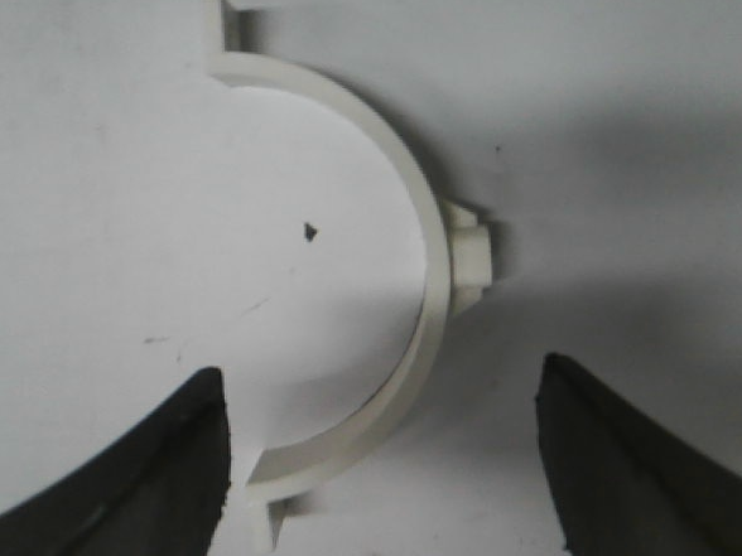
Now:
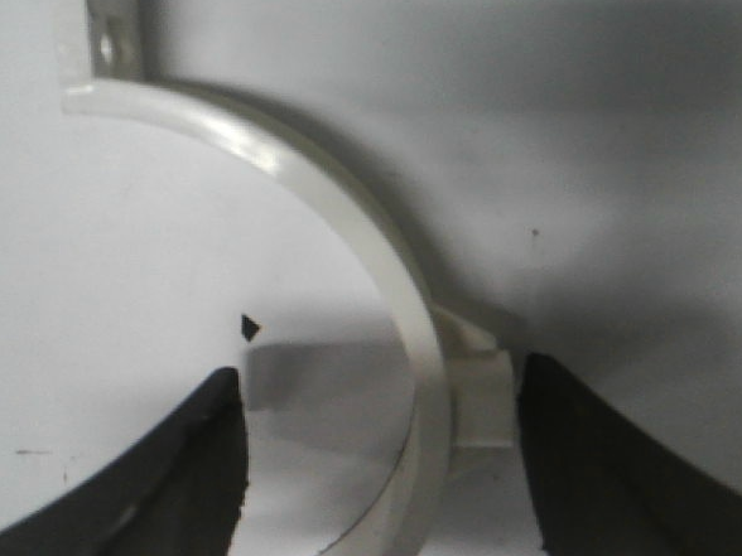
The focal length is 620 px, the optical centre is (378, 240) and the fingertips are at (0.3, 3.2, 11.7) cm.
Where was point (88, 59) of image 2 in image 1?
[221, 42]
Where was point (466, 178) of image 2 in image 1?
[449, 115]
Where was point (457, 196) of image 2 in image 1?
[444, 127]
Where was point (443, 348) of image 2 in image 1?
[444, 223]
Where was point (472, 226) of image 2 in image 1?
[456, 148]
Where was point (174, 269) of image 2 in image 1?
[260, 192]
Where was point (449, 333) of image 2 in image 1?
[447, 216]
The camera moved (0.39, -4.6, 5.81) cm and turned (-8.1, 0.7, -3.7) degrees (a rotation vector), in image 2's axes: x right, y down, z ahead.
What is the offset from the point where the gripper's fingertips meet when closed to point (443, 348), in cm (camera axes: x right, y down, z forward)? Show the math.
In image 1: (444, 223)
Lens distortion: small
With the camera's turn undone = (444, 223) rotated by (8.1, -0.7, 3.7) degrees = (441, 139)
Disparity in y = 139 - 348 = -209 px
Pixels from centre = 139 - 240 = -101 px
Depth = (focal length × move down - pixels from centre × move ahead) / disparity = (620 × (-4.6) - (-101) × 5.81) / (-209) = (-2852 - (-586.81)) / (-209) = -2265.19 / (-209) = 10.8 cm
Right of the camera = (x - centre x) × depth / focal length = (443 - 378) × 10.8 / 620 = 1.1 cm
Down from the camera = (y - centre y) × depth / focal length = (348 - 240) × 10.8 / 620 = 1.9 cm
From the fingertips = (right, down, depth) - fingertips = (1.1, 1.9, 10.8) - (0.3, 3.2, 11.7) = (0.8, -1.3, -0.9) cm
Is that point where the fingertips would close? maybe
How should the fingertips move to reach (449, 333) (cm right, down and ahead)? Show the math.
In image 1: (447, 216)
Lens distortion: small
With the camera's turn undone = (447, 216) rotated by (8.1, -0.7, 3.7) degrees = (445, 132)
Disparity in y = 132 - 333 = -201 px
Pixels from centre = 132 - 240 = -108 px
Depth = (focal length × move down - pixels from centre × move ahead) / disparity = (620 × (-4.6) - (-108) × 5.81) / (-201) = (-2852 - (-627.48)) / (-201) = -2224.52 / (-201) = 11.1 cm
Right of the camera = (x - centre x) × depth / focal length = (449 - 378) × 11.1 / 620 = 1.3 cm
Down from the camera = (y - centre y) × depth / focal length = (333 - 240) × 11.1 / 620 = 1.7 cm
From the fingertips = (right, down, depth) - fingertips = (1.3, 1.7, 11.1) - (0.3, 3.2, 11.7) = (1.0, -1.5, -0.6) cm
Is that point where the fingertips would close? maybe
